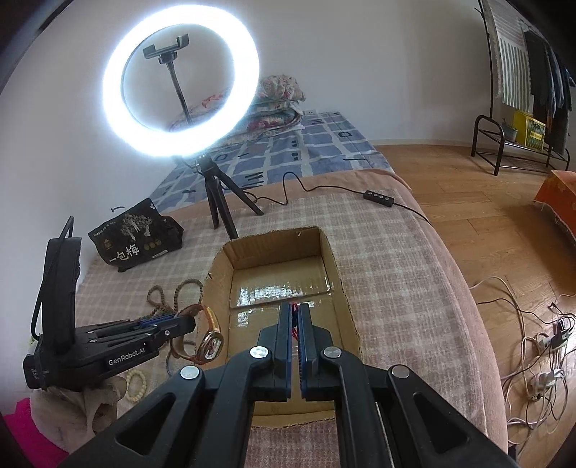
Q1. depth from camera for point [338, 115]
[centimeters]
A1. 120.6 centimeters.

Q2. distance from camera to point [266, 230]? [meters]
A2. About 0.461 meters.

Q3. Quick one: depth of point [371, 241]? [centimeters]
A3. 37.2 centimeters, roughly.

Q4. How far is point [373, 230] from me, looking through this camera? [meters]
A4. 0.392 meters from the camera.

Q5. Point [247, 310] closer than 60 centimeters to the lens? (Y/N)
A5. Y

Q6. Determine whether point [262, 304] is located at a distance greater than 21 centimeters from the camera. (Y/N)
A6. Y

